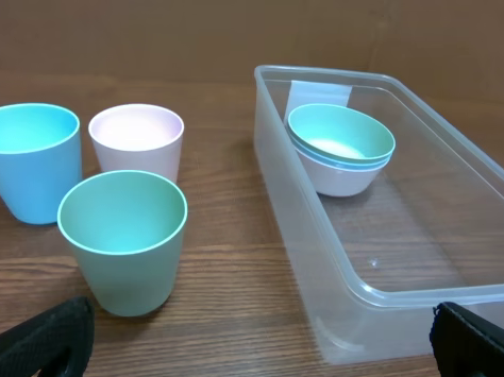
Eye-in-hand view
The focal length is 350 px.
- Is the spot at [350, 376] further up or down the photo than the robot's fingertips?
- down
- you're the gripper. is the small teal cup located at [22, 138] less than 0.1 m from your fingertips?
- no
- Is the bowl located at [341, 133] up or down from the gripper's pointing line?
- down
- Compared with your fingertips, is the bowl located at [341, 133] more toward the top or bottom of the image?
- top
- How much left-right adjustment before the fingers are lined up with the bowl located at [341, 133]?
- right 0.095 m
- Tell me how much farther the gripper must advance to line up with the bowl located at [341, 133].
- 0.354 m
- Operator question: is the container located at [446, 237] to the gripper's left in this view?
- no
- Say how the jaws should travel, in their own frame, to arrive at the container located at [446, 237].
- right 0.181 m, then down 0.120 m, then forward 0.219 m
